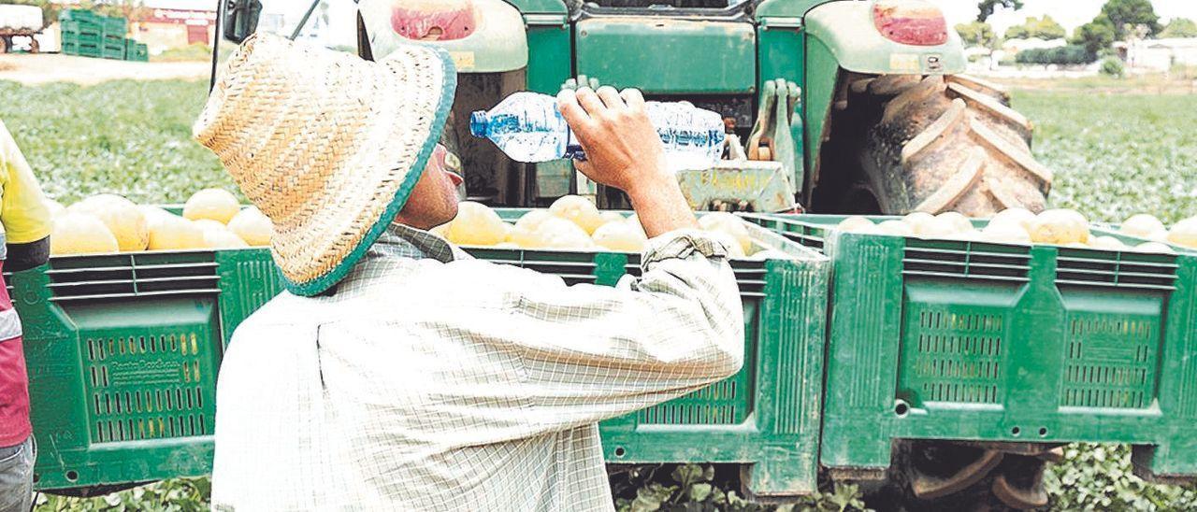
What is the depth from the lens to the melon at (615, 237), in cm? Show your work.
Opposite edges: (592, 234), (645, 240)
True size across the view ≈ 14.8 cm
Size in the image = sqrt((645 - 592)^2 + (240 - 234)^2) = 53 px
Focal length ≈ 1120 px
Distance = focal length * true size / size in the image = 1120 * 14.8 / 53 = 312.8 cm
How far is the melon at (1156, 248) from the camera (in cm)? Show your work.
Opposite edges: (1133, 247), (1174, 250)
True size across the view ≈ 10.2 cm
Size in the image = sqrt((1174 - 1133)^2 + (250 - 247)^2) = 41 px
Distance = focal length * true size / size in the image = 1120 * 10.2 / 41 = 278.6 cm
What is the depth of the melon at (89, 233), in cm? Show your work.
Opposite edges: (51, 240), (116, 238)
True size across the view ≈ 15.8 cm
Size in the image = sqrt((116 - 51)^2 + (240 - 238)^2) = 65 px
Distance = focal length * true size / size in the image = 1120 * 15.8 / 65 = 272.2 cm
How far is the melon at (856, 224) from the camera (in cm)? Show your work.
Opposite edges: (837, 224), (876, 224)
True size across the view ≈ 11.7 cm
Size in the image = 876 - 837 = 39 px
Distance = focal length * true size / size in the image = 1120 * 11.7 / 39 = 336.0 cm
